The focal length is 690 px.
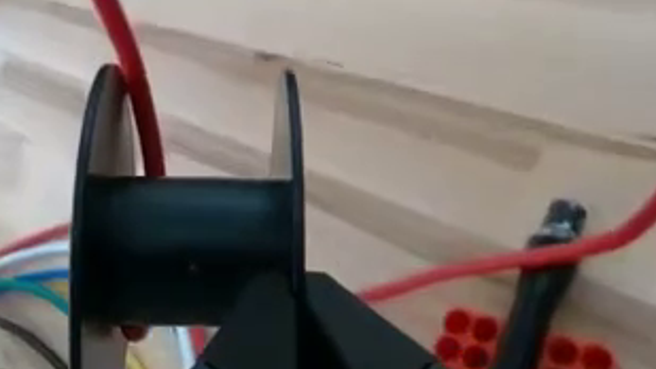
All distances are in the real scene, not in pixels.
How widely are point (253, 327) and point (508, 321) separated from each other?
0.127m

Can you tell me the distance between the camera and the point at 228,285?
0.368 ft

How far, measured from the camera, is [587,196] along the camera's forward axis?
21.7 cm

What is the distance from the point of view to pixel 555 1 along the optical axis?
253 millimetres

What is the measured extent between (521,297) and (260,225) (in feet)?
0.347

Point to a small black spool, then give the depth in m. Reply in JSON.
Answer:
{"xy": [185, 236], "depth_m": 0.111}

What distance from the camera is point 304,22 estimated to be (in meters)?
0.311

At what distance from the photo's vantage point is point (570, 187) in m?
0.220

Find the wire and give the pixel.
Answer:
(130,49)

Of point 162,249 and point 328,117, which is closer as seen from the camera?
point 162,249

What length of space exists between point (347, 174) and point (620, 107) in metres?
0.093

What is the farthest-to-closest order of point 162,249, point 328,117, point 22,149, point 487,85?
point 22,149, point 328,117, point 487,85, point 162,249

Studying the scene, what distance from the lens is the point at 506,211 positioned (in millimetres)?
226

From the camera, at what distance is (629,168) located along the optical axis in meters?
0.215

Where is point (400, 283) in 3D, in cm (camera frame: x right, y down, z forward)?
(2.3, 3.2, 23.2)

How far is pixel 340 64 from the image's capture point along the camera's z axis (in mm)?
288

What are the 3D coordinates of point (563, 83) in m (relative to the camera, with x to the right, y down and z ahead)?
(0.076, -0.033, 0.237)

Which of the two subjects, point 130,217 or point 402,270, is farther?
point 402,270

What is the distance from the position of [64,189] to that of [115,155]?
24.0 centimetres
